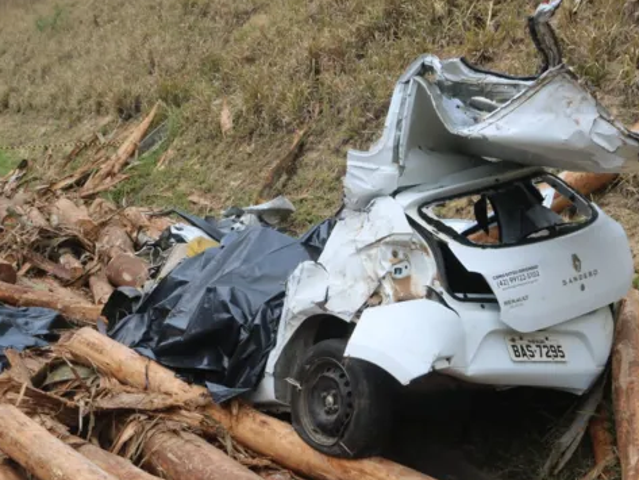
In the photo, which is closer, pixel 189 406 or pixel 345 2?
pixel 189 406

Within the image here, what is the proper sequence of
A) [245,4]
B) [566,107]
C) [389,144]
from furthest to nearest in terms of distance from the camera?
[245,4] > [389,144] > [566,107]

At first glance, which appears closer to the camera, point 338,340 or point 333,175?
point 338,340

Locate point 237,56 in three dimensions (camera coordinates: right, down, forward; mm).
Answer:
(-1514, -3378, 16372)

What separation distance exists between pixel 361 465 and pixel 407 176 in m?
1.77

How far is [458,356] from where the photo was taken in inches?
187

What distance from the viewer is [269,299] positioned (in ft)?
20.4

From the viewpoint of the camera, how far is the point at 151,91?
18.7m

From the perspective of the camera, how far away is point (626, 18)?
953cm

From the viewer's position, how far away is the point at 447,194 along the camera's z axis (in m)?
5.43

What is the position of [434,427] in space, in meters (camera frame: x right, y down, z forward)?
(0.72, 1.19, 5.73)

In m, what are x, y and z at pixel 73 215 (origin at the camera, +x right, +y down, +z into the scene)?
(-3.41, -0.34, 12.21)

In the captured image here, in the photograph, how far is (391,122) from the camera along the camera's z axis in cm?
549

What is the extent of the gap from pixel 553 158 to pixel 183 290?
3.20 meters

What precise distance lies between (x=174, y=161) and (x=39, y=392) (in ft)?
32.8

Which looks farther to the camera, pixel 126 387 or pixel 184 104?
pixel 184 104

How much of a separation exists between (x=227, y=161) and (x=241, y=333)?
8336 mm

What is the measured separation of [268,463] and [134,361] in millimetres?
1426

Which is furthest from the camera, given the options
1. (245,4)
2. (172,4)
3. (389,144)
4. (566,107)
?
(172,4)

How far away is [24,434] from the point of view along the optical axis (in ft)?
16.0

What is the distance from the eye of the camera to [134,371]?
6.17 meters

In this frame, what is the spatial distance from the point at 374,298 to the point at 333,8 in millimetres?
10630

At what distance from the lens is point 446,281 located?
499 cm
